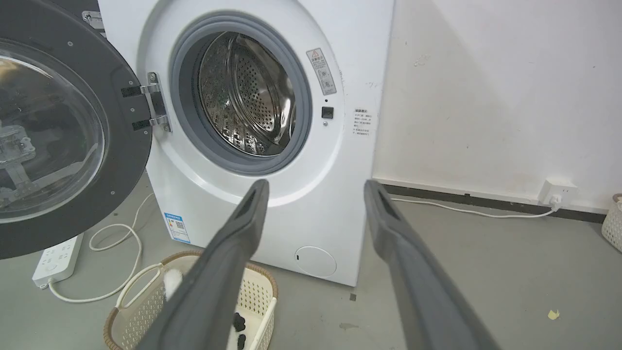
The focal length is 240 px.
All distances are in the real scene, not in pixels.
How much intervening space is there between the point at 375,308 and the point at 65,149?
74.8 centimetres

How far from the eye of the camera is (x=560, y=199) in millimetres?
825

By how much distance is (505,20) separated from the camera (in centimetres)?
68.8

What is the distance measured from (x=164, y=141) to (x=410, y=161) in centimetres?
86.4

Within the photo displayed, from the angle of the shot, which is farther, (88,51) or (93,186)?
(93,186)

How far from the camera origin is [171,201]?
0.68 metres

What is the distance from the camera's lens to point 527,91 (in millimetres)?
754

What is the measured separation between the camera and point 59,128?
1.282ft

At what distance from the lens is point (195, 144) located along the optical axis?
585 mm

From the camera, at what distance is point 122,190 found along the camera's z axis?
53.2cm

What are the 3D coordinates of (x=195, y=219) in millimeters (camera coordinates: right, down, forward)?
(-333, 138, 687)

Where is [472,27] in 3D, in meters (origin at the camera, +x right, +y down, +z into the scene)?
(0.506, -0.452, 0.722)

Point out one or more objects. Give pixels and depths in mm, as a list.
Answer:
- door (59,131): 392 mm
- power strip (56,257): 704 mm

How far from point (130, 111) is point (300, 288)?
60.1cm

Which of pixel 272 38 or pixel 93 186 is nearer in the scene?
pixel 272 38

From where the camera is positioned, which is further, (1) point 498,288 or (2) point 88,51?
(1) point 498,288

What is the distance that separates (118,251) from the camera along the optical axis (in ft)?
2.51

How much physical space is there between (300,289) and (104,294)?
538 millimetres
